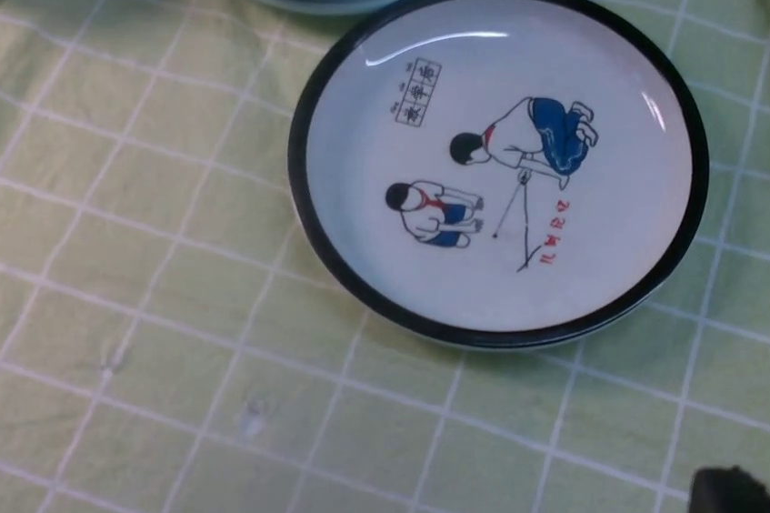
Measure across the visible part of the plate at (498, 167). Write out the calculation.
Real size ~ 18.9 cm
Edges: (288, 165), (707, 165)
Apparent size = 707 - 288 = 419 px
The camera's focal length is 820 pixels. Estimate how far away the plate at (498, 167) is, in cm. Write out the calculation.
Depth = focal length * real size / apparent size = 820 * 18.9 / 419 = 37.0 cm
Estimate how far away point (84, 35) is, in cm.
41.9
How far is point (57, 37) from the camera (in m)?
0.418
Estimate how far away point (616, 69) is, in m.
0.401
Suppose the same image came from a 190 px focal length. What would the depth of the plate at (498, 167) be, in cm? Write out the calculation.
Depth = focal length * real size / apparent size = 190 * 18.9 / 419 = 8.6 cm
